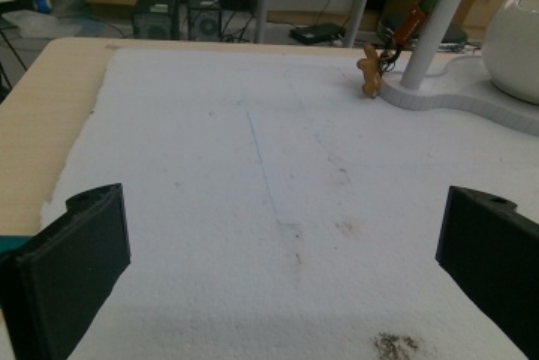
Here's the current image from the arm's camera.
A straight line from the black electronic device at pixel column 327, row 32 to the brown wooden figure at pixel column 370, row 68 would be 85.4 in long.
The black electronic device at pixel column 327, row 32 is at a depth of 88.6 in.
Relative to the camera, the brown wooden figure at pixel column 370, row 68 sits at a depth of 12.8 in.
